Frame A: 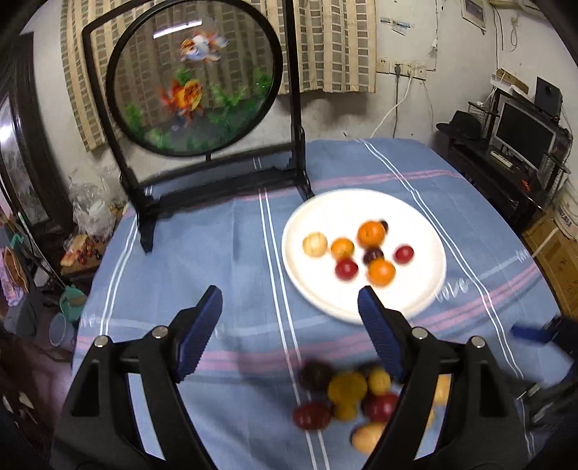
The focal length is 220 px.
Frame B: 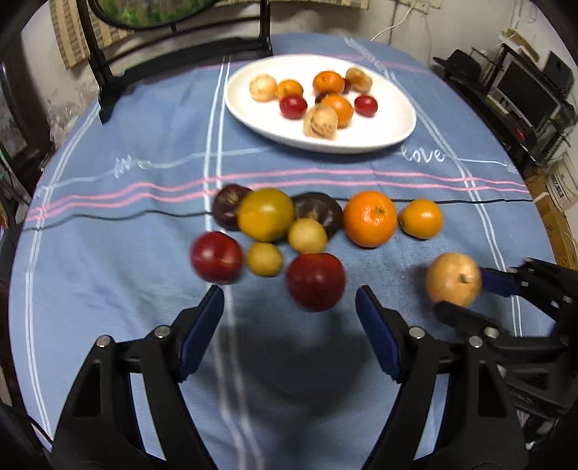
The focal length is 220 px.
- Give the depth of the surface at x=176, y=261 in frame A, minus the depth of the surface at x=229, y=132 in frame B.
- 109mm
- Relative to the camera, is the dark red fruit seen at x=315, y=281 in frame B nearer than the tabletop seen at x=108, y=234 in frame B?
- yes
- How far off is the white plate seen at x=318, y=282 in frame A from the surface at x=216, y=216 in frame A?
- 244mm
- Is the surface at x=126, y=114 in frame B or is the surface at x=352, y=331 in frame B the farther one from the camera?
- the surface at x=126, y=114 in frame B
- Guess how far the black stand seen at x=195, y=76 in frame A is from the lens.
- 268mm
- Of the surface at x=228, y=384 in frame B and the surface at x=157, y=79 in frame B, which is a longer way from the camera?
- the surface at x=157, y=79 in frame B
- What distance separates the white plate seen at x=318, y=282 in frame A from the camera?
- 303mm
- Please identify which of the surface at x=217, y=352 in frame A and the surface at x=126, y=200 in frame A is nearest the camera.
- the surface at x=217, y=352 in frame A
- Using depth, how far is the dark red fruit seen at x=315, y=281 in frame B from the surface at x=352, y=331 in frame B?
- 58mm
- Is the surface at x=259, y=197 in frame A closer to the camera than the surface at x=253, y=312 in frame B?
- no
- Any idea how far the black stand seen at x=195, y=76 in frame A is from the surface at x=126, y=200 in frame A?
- 1054mm
